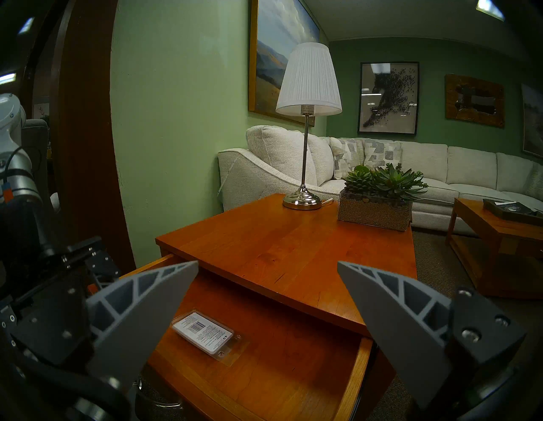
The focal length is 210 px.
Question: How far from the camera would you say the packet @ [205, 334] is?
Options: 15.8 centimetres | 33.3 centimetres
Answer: 33.3 centimetres

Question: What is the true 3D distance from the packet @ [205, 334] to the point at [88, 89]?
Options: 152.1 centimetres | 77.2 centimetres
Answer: 77.2 centimetres

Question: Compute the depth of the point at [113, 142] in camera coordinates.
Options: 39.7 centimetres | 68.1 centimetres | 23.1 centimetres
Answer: 68.1 centimetres

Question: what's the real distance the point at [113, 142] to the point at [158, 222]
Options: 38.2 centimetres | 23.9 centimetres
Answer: 38.2 centimetres

